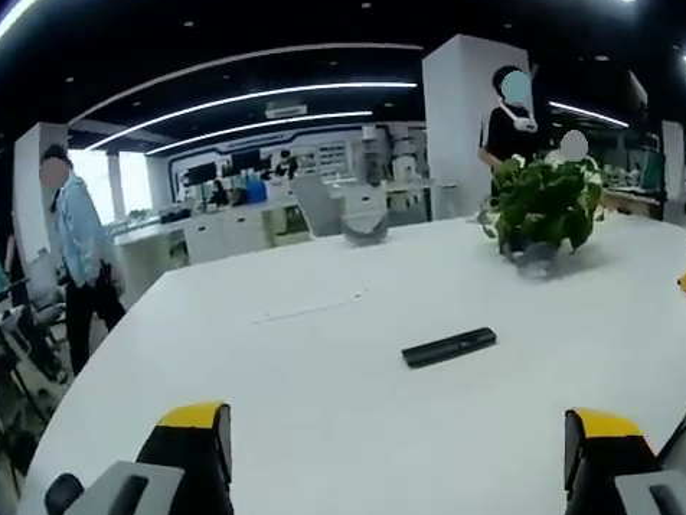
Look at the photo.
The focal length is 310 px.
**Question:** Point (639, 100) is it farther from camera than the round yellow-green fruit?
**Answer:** Not visible

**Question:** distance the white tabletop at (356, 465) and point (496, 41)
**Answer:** 3.500 m

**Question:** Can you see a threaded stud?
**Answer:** Nope

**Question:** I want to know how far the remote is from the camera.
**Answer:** 0.423 m

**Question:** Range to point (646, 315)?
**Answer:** 0.349 m

